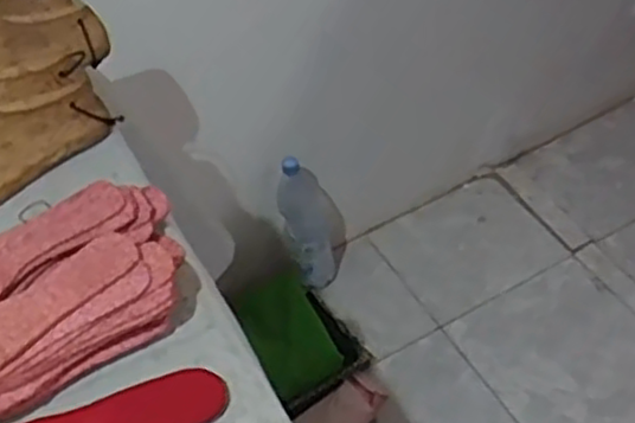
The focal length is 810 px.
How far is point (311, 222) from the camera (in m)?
1.623
